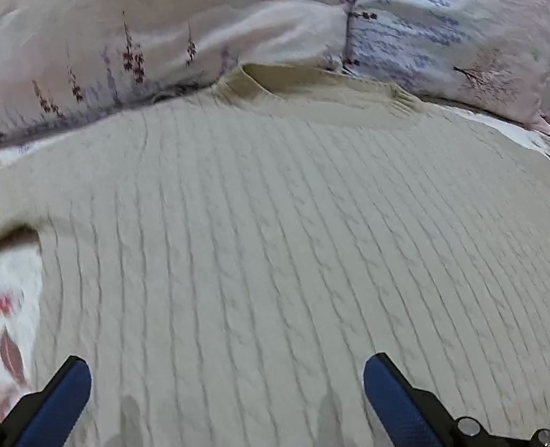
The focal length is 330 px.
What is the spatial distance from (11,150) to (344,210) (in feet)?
1.131

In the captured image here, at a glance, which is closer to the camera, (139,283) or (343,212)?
(139,283)

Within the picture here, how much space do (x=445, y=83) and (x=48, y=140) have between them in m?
0.492

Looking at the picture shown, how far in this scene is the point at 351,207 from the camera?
216mm

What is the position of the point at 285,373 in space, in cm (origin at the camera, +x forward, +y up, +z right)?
(13.4, -6.5, 0.6)

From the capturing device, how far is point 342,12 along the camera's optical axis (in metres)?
0.330

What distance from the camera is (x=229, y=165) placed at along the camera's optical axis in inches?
9.44

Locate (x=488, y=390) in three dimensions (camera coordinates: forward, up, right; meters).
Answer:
(0.129, -0.080, 0.116)

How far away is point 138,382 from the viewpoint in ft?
0.404

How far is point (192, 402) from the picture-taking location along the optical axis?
12.1 centimetres

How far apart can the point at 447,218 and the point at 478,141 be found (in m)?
0.182

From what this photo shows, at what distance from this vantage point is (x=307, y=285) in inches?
6.69

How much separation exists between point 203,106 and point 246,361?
0.252 m

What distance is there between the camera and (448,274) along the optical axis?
183 mm

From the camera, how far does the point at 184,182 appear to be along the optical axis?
22.2cm

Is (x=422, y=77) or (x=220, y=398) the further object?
(x=422, y=77)

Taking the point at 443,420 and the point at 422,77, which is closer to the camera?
the point at 443,420

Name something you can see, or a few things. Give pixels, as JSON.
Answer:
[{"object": "beige cable-knit sweater", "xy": [284, 250]}]
